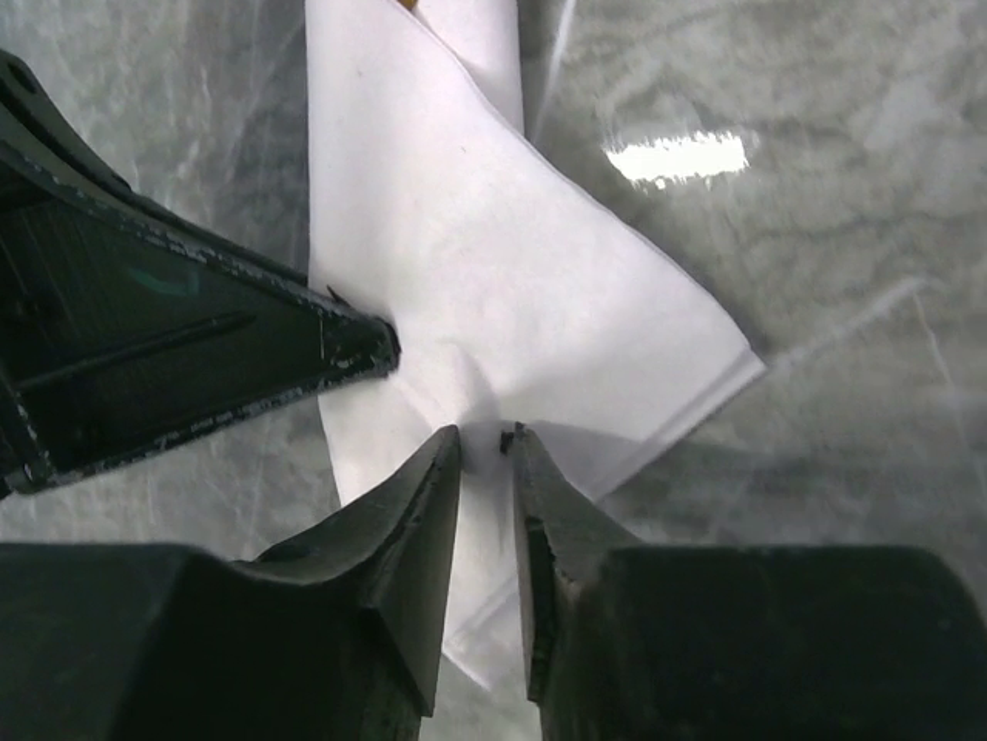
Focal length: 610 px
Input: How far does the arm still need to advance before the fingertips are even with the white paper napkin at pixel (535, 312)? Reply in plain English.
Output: 0.7 inches more.
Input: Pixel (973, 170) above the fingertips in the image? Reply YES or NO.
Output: YES.
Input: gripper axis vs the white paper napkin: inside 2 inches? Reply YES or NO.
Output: YES
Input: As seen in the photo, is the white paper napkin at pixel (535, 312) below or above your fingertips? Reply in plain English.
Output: The white paper napkin at pixel (535, 312) appears above the fingertips in the photo.
